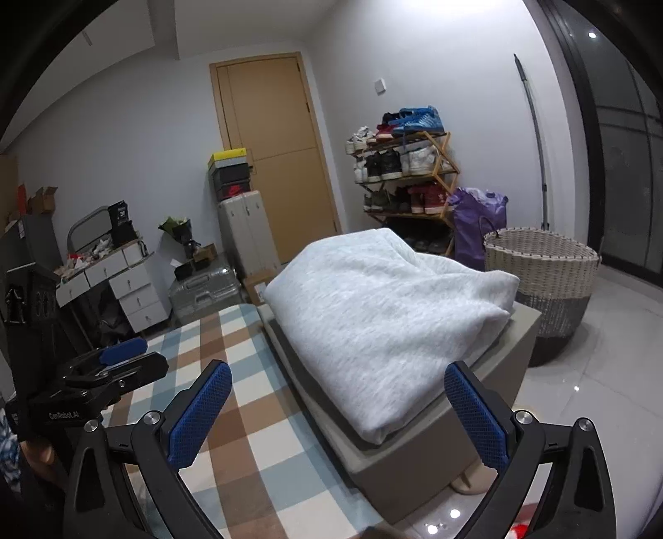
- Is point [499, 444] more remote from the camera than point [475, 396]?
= no
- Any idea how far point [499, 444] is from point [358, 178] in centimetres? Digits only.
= 163.1
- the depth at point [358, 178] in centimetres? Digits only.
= 151.0
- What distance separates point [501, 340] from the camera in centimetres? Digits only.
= 28.3
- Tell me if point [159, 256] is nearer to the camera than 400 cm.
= yes
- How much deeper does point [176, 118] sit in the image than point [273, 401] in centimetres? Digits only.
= 118.2
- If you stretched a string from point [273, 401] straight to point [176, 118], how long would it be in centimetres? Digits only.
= 242.1
